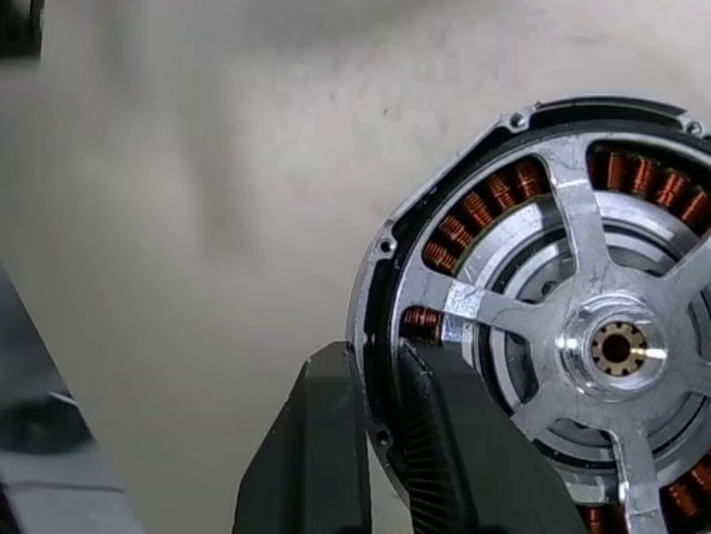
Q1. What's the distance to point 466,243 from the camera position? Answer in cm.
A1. 10.0cm.

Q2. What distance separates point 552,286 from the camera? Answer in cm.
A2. 9.7cm.

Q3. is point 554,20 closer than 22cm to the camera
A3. Yes.

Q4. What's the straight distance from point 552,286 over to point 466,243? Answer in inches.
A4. 0.6in.

